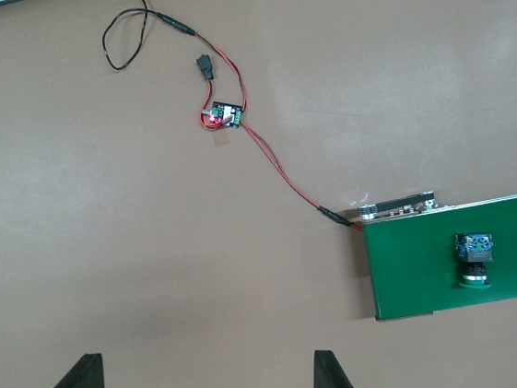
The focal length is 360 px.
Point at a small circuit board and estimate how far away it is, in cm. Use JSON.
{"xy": [225, 112], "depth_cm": 57.7}
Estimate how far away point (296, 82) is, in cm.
57.3
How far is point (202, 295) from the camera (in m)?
0.627
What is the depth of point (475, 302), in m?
0.523
